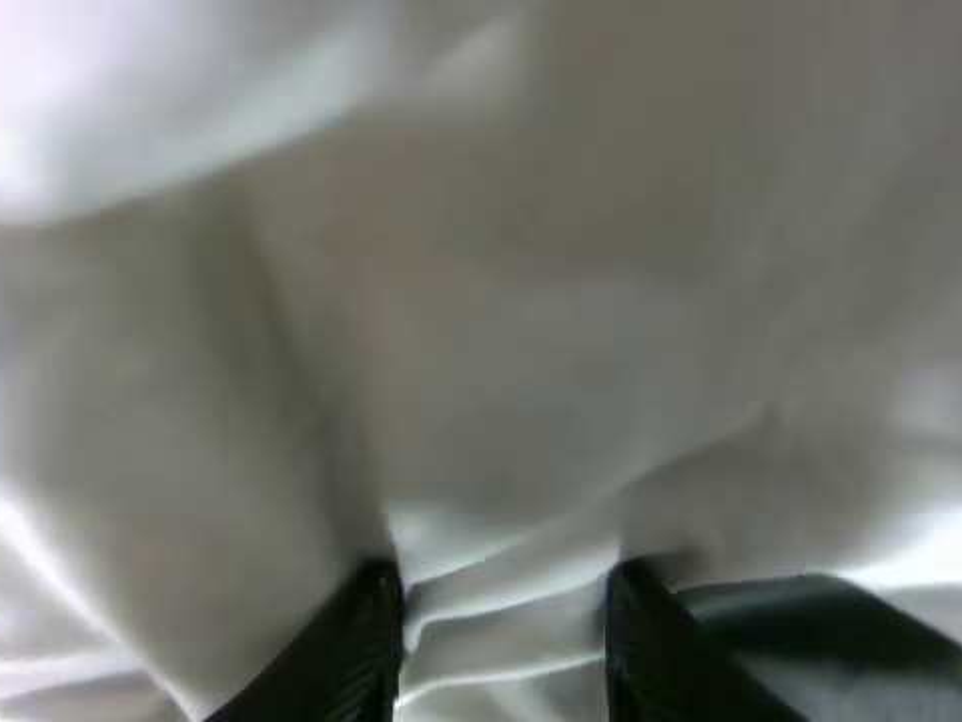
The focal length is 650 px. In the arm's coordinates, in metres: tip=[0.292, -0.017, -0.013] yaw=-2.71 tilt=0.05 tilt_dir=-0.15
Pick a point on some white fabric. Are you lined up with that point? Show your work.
White fabric: at (522, 291)
Spot straight below the gripper: (483, 586)
Offset right in the picture ≈ 0.004 m
Offset up in the picture ≈ 0.045 m
Picture right, in the arm's axes = (cos(yaw), sin(yaw)) = (cos(-2.71), sin(-2.71)) = (-0.908, -0.418)
Picture up, in the arm's axes = (-sin(yaw), cos(yaw)) = (0.418, -0.908)
Move = offset right × picture right + offset up × picture up = 0.004 × (-0.908, -0.418) + 0.045 × (0.418, -0.908) = (0.015, -0.043) m
Target = tip + move = (0.292, -0.017) + (0.015, -0.043) = (0.307, -0.060) m
Length of the move = √(0.015² + (-0.043)²) = 0.046 m
Lined up (within 0.02 m)? 0.046 ≥ 0.02, so no
